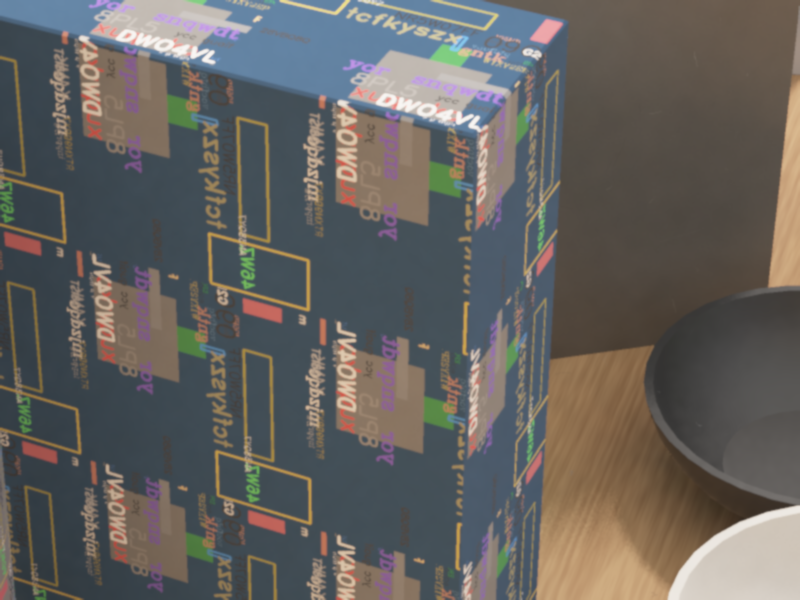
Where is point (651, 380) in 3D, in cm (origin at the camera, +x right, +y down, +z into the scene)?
(8.1, 2.6, 88.4)

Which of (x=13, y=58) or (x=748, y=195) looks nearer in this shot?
(x=13, y=58)

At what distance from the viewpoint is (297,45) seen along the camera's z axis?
2.270ft

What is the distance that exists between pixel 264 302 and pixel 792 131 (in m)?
0.41

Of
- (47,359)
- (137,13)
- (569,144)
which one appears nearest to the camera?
(137,13)

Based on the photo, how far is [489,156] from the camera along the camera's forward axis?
0.67 metres

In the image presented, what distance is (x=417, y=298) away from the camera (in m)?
0.69

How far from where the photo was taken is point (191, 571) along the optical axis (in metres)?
0.78

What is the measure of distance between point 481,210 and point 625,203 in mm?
250

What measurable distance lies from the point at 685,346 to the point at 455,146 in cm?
26.6

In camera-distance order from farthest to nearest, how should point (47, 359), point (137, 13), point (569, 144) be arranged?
point (569, 144) → point (47, 359) → point (137, 13)

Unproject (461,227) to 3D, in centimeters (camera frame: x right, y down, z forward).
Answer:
(1.5, -1.8, 67.5)

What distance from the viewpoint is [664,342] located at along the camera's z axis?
35.47 inches

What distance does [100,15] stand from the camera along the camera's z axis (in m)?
0.70

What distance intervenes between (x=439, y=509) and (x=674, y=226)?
233mm

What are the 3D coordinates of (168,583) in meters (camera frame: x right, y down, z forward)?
(-0.067, 0.081, 0.791)

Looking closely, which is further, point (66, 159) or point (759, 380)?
point (759, 380)

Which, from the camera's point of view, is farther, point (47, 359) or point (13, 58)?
point (47, 359)

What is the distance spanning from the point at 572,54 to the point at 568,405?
0.12 meters

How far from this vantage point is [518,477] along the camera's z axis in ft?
2.52

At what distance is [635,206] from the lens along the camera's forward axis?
92.3 cm

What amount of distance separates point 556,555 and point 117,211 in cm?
21.9

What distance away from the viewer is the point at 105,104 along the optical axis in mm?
702
